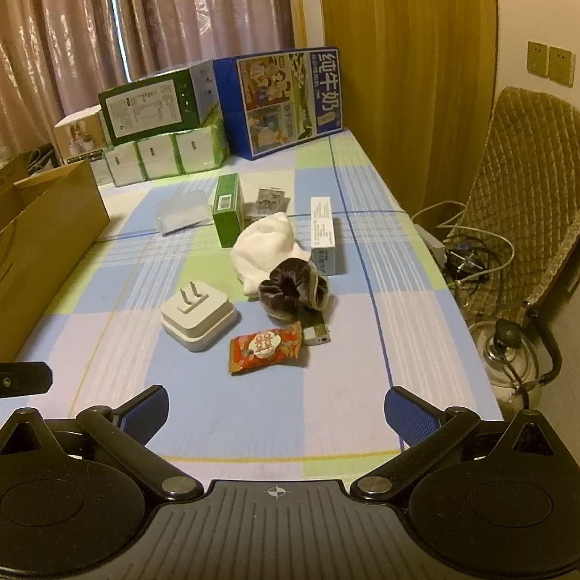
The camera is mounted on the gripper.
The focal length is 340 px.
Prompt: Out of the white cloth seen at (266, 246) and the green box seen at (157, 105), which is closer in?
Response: the white cloth

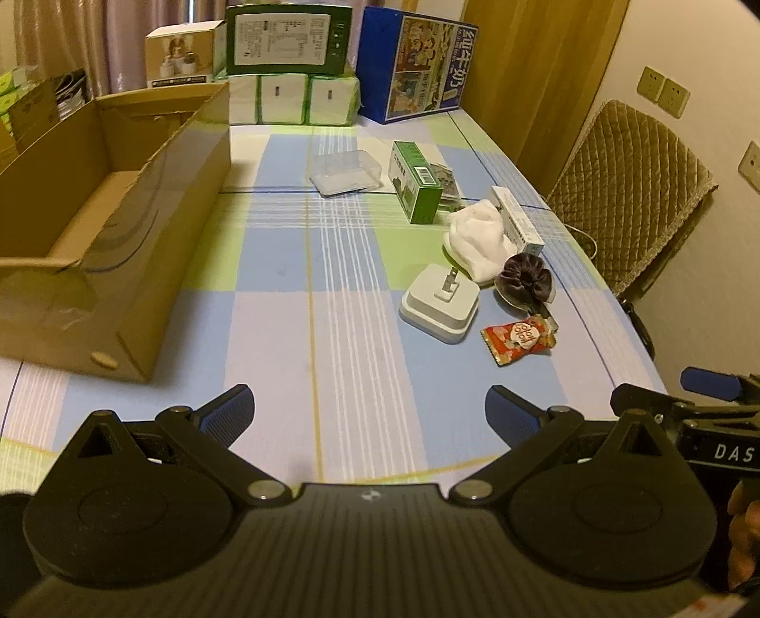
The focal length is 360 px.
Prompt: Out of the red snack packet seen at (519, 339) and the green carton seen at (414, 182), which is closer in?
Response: the red snack packet

